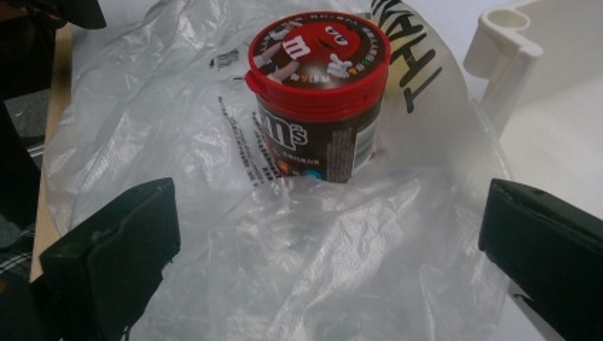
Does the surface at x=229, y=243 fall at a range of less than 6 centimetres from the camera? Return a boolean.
False
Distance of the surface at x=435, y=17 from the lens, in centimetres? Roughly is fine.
In camera coordinates, the surface at x=435, y=17 has a depth of 28 centimetres.
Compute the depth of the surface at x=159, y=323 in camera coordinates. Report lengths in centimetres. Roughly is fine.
The distance from the camera to the surface at x=159, y=323 is 12 centimetres.
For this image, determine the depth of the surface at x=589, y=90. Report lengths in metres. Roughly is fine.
The camera sees the surface at x=589, y=90 at a depth of 0.21 metres.
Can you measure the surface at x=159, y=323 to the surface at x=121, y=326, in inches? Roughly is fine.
The vector from the surface at x=159, y=323 to the surface at x=121, y=326 has a length of 3 inches.
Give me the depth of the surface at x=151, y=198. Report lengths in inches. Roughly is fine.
The surface at x=151, y=198 appears at a camera distance of 3 inches.
